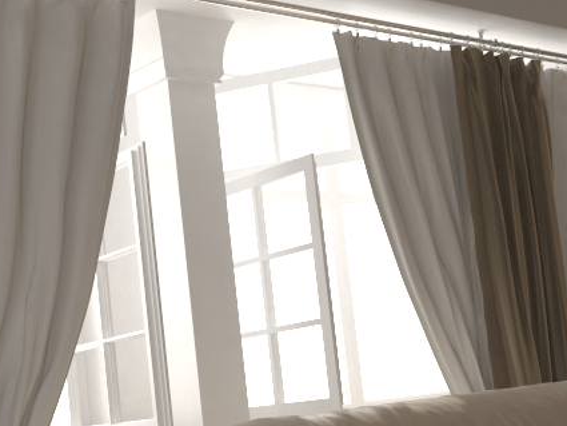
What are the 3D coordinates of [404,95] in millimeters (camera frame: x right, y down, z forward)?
(450, -433, 4390)

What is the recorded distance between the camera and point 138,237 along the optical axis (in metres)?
3.72

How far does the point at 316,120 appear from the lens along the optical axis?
523 cm

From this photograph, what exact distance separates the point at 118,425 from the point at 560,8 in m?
2.46

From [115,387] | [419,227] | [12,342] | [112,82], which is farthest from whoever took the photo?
[419,227]

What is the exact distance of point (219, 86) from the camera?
187 inches

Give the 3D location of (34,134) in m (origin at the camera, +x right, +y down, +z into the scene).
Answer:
(-0.70, -0.22, 3.39)

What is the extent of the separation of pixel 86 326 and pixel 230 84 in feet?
3.73

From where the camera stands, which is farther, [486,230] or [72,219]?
[486,230]

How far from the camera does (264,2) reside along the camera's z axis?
391 cm

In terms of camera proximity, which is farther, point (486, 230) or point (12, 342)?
point (486, 230)

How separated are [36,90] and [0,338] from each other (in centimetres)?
72

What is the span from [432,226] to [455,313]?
0.33 metres

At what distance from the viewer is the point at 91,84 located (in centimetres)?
354

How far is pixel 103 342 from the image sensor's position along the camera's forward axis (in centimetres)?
392

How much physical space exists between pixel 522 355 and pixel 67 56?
6.43ft

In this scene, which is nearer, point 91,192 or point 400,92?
point 91,192

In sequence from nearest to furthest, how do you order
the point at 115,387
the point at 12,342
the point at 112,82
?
the point at 12,342
the point at 112,82
the point at 115,387

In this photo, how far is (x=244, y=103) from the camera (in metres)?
5.05

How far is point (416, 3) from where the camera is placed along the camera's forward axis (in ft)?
14.1

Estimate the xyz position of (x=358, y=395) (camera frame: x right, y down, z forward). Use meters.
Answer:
(0.32, 0.79, 5.07)

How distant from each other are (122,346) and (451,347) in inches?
46.8

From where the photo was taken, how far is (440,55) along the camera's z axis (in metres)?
4.55
